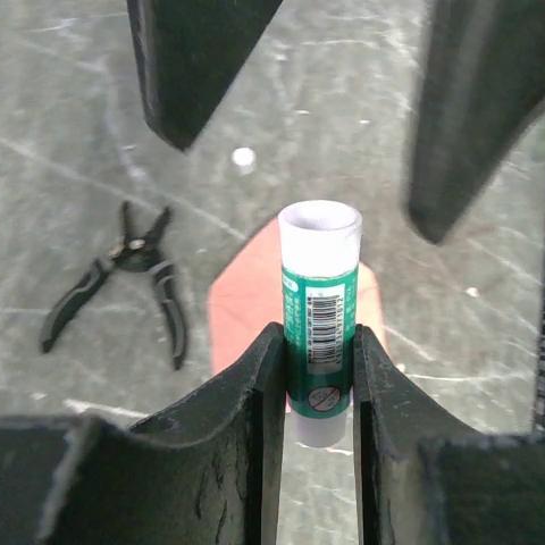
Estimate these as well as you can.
The glue stick sits 11.6 cm from the camera.
The width of the glue stick is 1.8 cm.
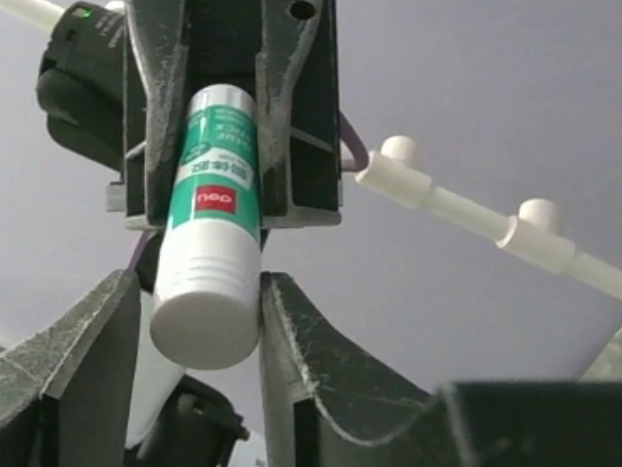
The glue stick sits 12.6 cm from the camera.
